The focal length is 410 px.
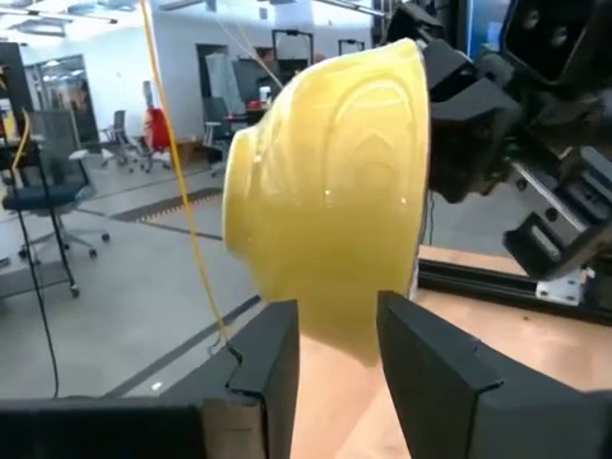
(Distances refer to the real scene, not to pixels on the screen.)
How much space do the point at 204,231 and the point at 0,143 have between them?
1.706 metres

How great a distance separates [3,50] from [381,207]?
2.736m

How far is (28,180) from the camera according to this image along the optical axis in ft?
8.987

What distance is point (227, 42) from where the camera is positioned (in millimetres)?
5703

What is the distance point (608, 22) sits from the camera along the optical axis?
18.7 cm

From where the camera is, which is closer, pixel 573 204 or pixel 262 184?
pixel 262 184

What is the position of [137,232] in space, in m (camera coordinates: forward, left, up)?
(3.724, 1.545, -0.029)

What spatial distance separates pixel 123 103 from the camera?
561.4 centimetres

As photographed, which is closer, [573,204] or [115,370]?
[573,204]

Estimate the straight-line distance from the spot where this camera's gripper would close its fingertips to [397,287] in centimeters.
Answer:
2.0

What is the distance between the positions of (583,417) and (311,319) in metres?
0.095

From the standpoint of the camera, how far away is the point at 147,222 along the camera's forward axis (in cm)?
401.3

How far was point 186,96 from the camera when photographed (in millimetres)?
5802

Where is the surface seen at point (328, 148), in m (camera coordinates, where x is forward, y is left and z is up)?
(0.119, -0.006, 0.023)

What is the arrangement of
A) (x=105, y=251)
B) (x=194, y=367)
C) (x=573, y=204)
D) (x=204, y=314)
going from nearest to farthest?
(x=573, y=204), (x=194, y=367), (x=204, y=314), (x=105, y=251)

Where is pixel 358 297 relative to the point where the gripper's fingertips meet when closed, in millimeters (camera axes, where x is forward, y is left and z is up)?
(12, -8, 0)

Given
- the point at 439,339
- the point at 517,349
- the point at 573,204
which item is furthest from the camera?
the point at 517,349

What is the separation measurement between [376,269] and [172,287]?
2.703 m

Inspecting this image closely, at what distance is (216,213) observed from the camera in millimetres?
4112

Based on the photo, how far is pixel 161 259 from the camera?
3.104m

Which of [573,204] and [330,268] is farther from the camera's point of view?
[573,204]

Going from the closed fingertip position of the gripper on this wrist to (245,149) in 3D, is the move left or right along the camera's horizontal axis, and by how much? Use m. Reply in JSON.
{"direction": "left", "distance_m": 0.028}

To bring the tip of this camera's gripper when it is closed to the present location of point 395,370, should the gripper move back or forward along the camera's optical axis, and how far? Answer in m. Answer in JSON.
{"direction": "back", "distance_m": 0.020}

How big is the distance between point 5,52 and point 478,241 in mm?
3070

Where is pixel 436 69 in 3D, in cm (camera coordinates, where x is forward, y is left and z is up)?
(22.4, -7.0, 8.6)

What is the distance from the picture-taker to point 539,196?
0.196m

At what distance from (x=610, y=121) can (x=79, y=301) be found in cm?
281.7
